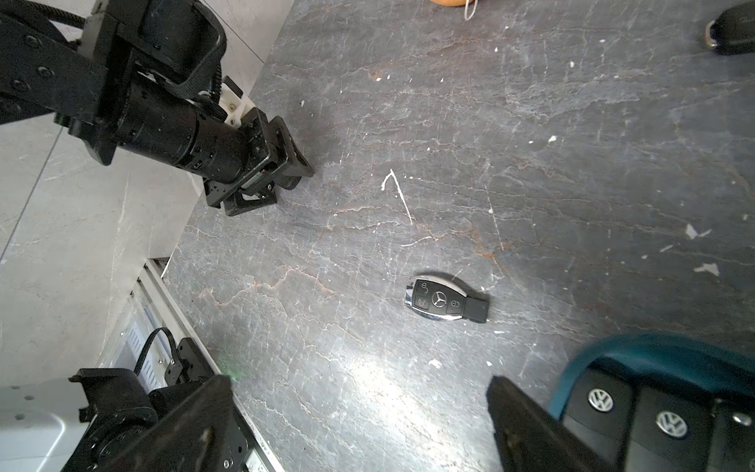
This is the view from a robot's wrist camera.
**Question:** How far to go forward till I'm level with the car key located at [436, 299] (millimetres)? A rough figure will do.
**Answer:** 129

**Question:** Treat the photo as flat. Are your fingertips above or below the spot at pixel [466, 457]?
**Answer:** above

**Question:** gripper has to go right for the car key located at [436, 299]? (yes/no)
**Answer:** yes

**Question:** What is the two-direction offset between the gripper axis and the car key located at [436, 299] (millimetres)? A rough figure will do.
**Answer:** right: 65, then down: 67

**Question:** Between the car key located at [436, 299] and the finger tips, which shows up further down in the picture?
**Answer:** the finger tips

